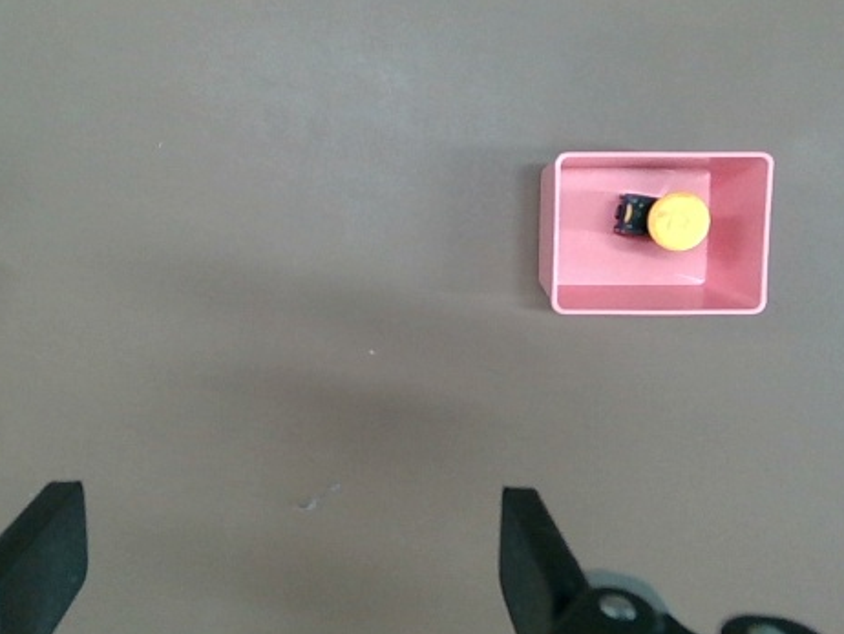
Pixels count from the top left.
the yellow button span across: 4.0 cm.
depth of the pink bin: 54.2 cm.
